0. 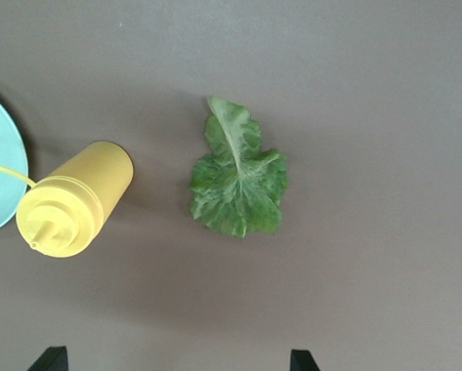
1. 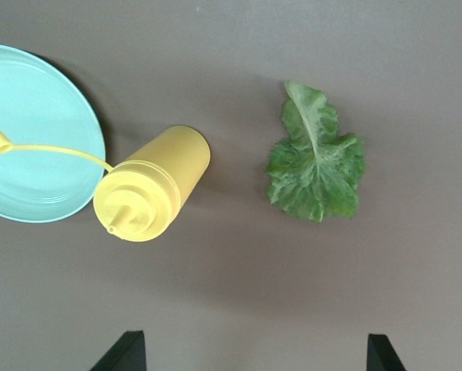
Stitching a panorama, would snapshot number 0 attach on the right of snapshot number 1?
yes
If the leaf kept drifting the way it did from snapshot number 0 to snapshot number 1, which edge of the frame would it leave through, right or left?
right
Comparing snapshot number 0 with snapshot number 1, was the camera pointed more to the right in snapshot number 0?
yes
